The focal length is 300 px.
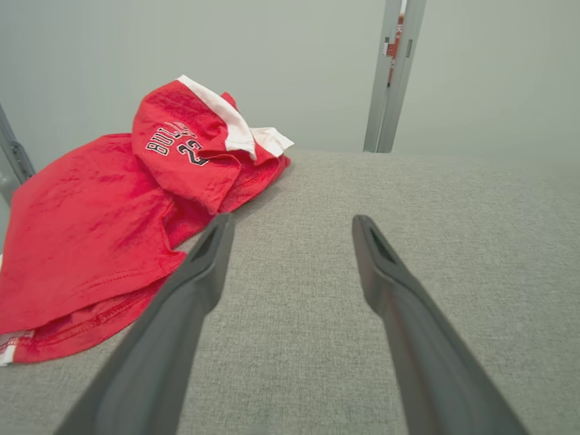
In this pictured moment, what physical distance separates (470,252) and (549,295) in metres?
0.061

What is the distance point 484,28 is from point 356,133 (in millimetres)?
329

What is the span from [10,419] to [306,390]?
169mm

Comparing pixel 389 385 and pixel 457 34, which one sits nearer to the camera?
pixel 389 385

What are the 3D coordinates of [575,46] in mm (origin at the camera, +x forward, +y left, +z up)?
(584, -601, 360)

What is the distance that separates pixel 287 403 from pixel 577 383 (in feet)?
0.582

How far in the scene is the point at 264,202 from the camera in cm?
31.7

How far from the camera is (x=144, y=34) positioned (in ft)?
2.024

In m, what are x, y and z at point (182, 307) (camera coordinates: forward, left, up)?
(0.071, 0.026, -0.022)

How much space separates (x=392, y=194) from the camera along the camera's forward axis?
0.334 m

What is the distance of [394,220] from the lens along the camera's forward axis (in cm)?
29.3

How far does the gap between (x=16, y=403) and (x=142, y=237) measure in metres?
0.125

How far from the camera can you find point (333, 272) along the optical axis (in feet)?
0.784

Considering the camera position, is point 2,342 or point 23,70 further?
point 23,70

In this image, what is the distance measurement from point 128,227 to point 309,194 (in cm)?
18.2

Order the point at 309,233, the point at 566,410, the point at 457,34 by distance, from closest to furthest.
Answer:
1. the point at 566,410
2. the point at 309,233
3. the point at 457,34

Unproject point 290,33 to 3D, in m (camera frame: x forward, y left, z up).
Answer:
(0.607, -0.002, 0.391)

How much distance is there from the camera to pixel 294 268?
0.242 metres

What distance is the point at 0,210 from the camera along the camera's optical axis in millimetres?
679

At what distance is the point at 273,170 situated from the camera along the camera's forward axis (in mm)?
320

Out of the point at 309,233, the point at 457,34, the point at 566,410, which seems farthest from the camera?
the point at 457,34

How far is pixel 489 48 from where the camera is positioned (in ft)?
1.971

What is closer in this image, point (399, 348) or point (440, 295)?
point (399, 348)
